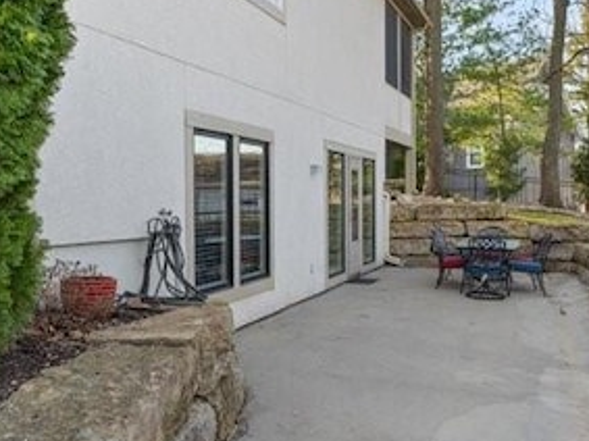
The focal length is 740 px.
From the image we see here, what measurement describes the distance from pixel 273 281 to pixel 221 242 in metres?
1.38

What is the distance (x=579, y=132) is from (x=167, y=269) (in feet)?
68.8

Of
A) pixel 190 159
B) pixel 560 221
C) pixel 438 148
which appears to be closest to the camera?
pixel 190 159

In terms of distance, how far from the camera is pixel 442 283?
37.9ft

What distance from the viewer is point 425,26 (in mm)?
17192

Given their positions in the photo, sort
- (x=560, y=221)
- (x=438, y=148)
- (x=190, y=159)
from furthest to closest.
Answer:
(x=438, y=148), (x=560, y=221), (x=190, y=159)

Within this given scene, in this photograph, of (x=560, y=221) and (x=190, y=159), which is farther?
(x=560, y=221)

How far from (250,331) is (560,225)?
7430 millimetres

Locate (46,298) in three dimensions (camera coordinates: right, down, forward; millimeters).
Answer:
(-1531, 463, 4743)

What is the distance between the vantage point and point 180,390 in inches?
146

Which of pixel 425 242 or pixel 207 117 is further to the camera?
pixel 425 242

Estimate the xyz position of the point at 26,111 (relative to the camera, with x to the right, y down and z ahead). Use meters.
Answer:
(-1.09, -0.45, 3.01)

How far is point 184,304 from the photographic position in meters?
5.35

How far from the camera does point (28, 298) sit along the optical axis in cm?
324

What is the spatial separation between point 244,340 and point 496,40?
18348mm

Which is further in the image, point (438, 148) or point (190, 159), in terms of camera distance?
point (438, 148)

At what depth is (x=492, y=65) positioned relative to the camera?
22.9 metres

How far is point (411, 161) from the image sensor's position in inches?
703

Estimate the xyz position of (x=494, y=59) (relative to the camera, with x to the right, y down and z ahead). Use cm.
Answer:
(630, -511, 2288)

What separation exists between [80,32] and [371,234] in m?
8.94

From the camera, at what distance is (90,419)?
9.37 ft

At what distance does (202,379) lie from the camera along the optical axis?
13.9 feet

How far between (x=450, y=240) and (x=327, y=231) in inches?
138
